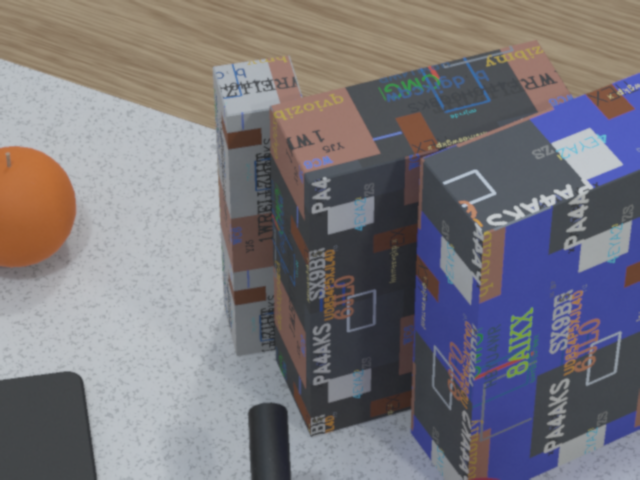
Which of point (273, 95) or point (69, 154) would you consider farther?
point (69, 154)

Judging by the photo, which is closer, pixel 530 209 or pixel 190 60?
pixel 530 209

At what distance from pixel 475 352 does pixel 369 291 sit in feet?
0.278

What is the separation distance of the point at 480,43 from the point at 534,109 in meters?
1.339

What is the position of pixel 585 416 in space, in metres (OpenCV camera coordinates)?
(0.148, 0.098, 1.380)

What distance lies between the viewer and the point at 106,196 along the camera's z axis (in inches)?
61.07

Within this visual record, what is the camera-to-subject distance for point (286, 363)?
1429 millimetres

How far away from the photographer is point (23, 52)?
2626 mm

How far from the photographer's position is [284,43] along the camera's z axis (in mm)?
2635

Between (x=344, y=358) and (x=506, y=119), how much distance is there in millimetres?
173

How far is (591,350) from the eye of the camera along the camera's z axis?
1.338 metres

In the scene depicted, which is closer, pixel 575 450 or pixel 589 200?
pixel 589 200

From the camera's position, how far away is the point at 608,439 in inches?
55.45

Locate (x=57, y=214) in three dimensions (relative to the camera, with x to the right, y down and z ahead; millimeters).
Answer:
(-156, -15, 1474)

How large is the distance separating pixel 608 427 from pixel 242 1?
53.37 inches

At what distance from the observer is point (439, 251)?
4.200ft

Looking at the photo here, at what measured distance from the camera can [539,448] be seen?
1.378 meters
